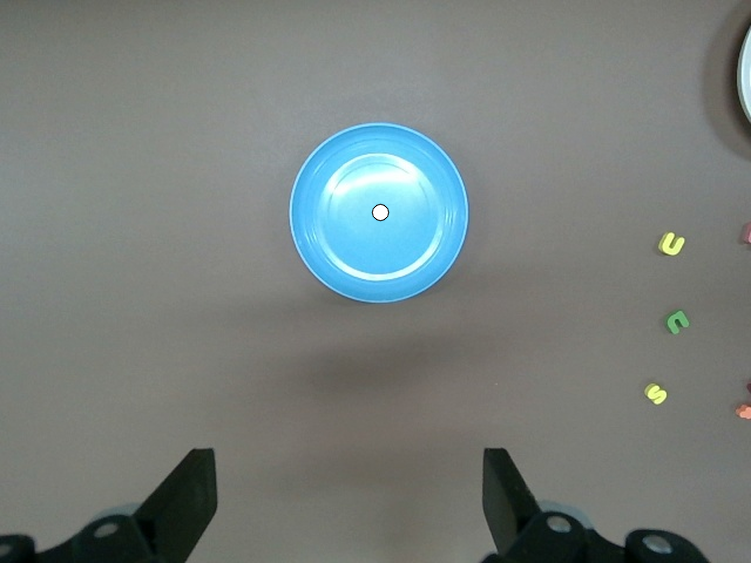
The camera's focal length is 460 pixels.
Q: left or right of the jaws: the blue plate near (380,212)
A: That's right.
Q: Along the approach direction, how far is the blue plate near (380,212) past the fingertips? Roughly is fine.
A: 37 cm.
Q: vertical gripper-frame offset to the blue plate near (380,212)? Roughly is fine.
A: Nudge it 11 cm up.
